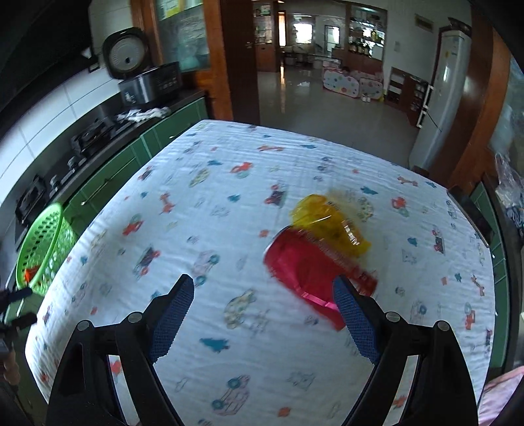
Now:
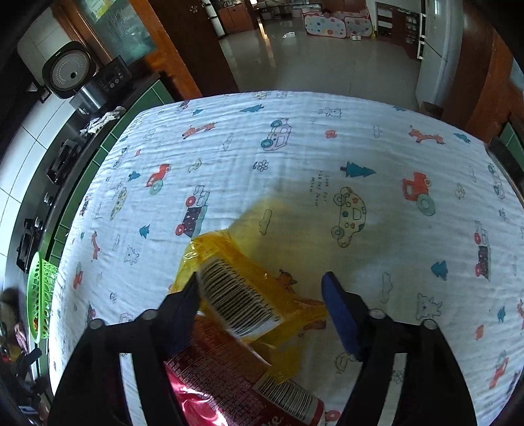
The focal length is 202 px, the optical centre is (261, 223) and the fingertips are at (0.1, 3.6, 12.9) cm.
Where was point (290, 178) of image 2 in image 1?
[335, 187]
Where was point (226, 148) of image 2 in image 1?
[295, 165]
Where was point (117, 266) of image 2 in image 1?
[201, 217]
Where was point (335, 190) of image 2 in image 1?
[358, 197]
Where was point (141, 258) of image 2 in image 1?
[231, 213]
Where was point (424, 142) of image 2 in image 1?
[405, 183]
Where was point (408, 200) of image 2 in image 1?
[394, 208]
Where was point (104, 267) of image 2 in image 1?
[181, 218]
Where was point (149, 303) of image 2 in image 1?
[240, 243]
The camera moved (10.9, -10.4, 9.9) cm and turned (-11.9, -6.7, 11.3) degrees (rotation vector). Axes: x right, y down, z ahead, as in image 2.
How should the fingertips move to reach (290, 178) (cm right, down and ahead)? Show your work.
In image 1: (335, 187)
Lens distortion: too large to triangulate
Depth by eye ≈ 17.3 cm
Right of the camera ≈ 2.6 cm
Down from the camera ≈ -4.0 cm
Offset = (right, down, depth) − fingertips = (2.6, -4.0, 17.3) − (0.1, 3.6, 12.9) = (2.5, -7.6, 4.4) cm
Between the fingers? no
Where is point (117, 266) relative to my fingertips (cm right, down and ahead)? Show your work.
In image 1: (201, 217)
Lens distortion: too large to triangulate
Depth by eye ≈ 18.9 cm
Right of the camera ≈ -16.8 cm
Down from the camera ≈ 5.0 cm
Offset = (right, down, depth) − fingertips = (-16.8, 5.0, 18.9) − (0.1, 3.6, 12.9) = (-16.9, 1.4, 6.0) cm
Between the fingers? no
